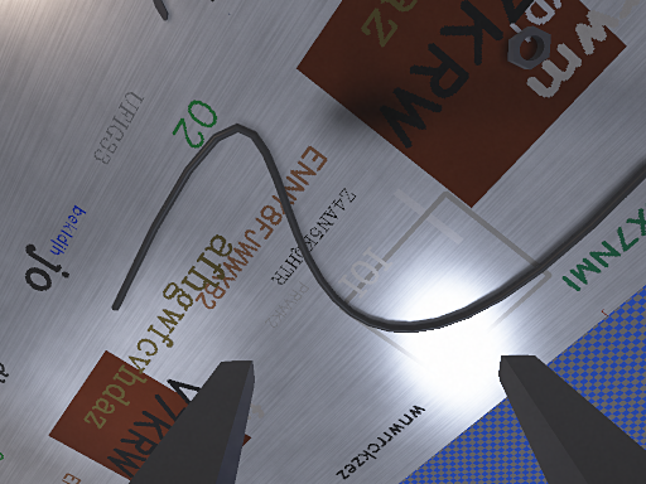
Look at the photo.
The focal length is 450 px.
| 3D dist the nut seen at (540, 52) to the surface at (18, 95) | 12.5 inches |
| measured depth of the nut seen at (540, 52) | 9.8 inches |
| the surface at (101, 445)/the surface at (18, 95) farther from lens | The surface at (101, 445) |
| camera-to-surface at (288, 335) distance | 13.6 inches |
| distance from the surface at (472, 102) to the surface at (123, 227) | 9.7 inches |
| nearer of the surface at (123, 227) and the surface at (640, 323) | The surface at (123, 227) |
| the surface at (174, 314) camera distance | 13.5 inches |
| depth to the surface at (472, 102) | 10.6 inches |
